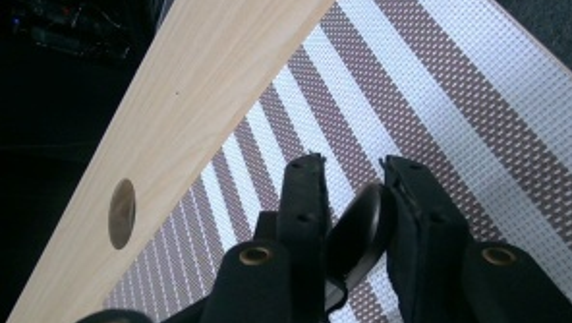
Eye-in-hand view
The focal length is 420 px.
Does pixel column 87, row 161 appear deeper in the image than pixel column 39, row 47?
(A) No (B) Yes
B

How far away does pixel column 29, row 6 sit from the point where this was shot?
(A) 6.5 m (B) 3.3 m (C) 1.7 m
C

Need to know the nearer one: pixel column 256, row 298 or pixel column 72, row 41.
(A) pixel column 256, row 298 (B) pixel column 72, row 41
A

